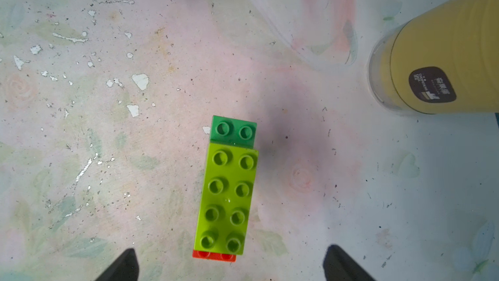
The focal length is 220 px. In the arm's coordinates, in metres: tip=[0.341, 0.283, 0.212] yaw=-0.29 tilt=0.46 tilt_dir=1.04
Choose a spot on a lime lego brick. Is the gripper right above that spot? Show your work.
Lime lego brick: pixel (231, 161)
Spot straight below the gripper: (217, 205)
Gap right in the picture ≈ 0.009 m
Gap up in the picture ≈ 0.029 m
Picture right, in the arm's axes = (cos(yaw), sin(yaw)) = (cos(-0.29), sin(-0.29)) = (0.958, -0.286)
Picture up, in the arm's axes = (-sin(yaw), cos(yaw)) = (0.286, 0.958)
Move = gap right × picture right + gap up × picture up = 0.009 × (0.958, -0.286) + 0.029 × (0.286, 0.958) = (0.017, 0.025) m
Target = tip + move = (0.341, 0.283) + (0.017, 0.025) = (0.358, 0.308) m
Distance to move = √(0.017² + 0.025²) = 0.030 m
Lined up (within 0.02 m)? 0.030 ≥ 0.02, so no
